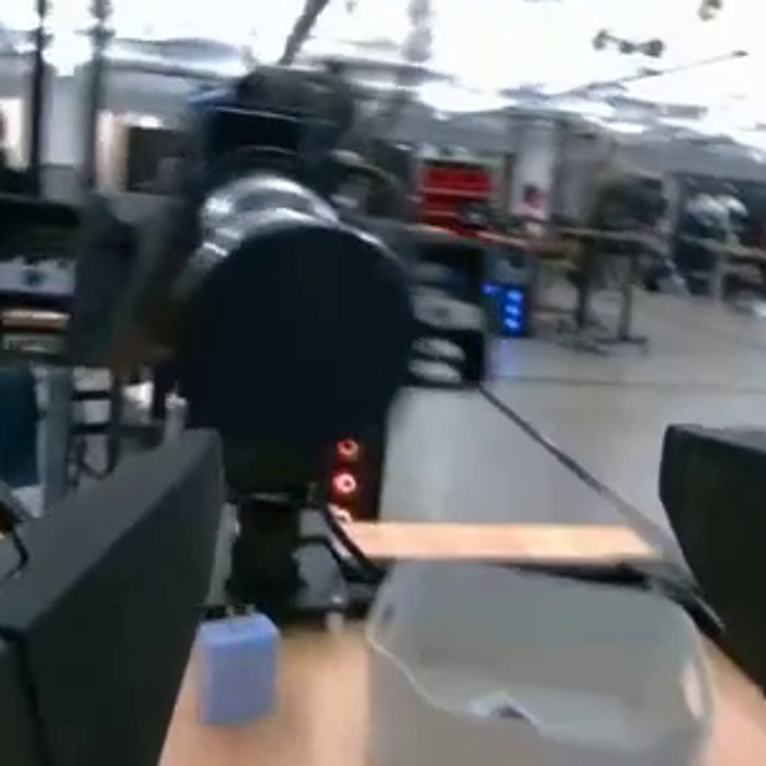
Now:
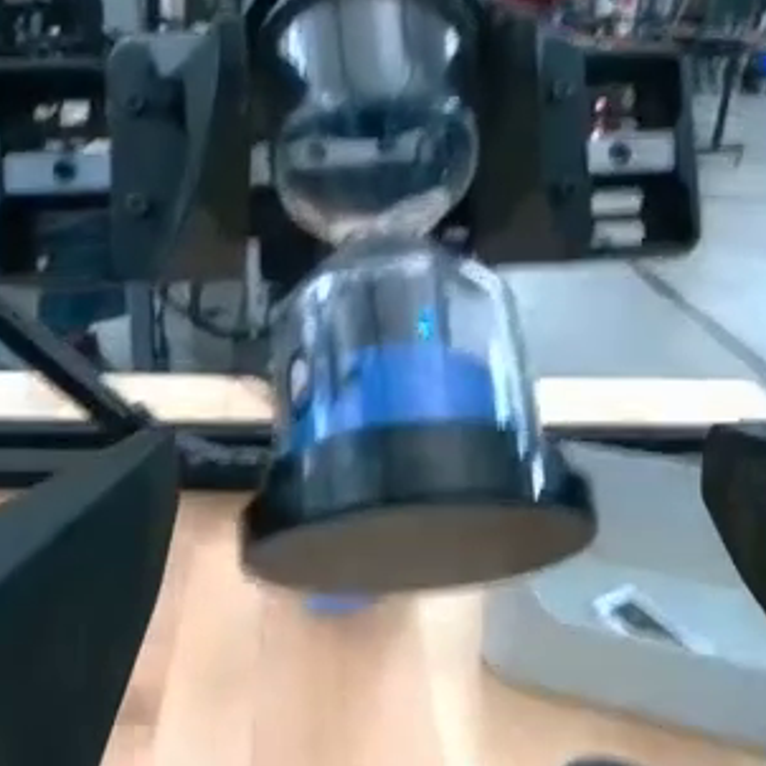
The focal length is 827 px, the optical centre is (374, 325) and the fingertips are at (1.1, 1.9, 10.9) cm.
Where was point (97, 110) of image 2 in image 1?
[69, 237]
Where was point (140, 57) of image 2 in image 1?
[104, 205]
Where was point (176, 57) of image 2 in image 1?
[133, 209]
